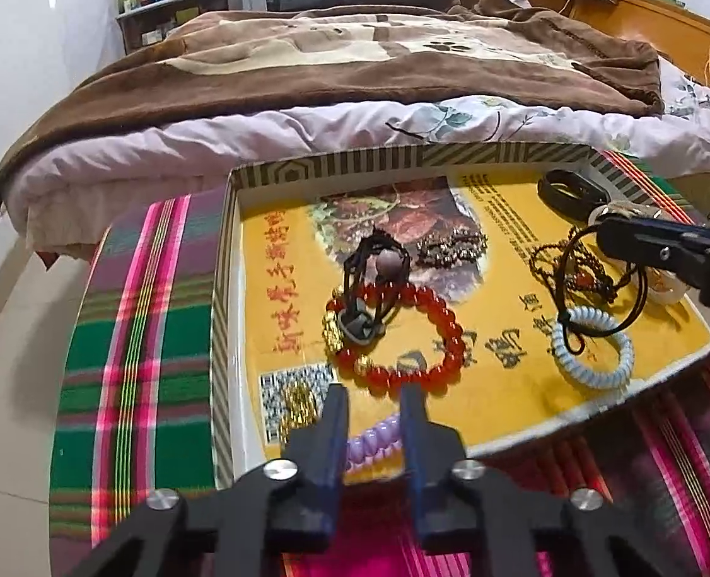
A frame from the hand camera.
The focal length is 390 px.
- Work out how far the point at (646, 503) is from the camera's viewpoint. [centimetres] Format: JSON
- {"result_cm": 12.8}
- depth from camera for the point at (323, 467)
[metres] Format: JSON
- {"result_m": 0.085}
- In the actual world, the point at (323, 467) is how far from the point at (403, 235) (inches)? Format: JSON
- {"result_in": 7.7}
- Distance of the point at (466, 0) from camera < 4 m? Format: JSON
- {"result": true}
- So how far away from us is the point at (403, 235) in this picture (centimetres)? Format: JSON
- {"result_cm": 25.8}
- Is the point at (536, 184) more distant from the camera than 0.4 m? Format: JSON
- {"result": false}
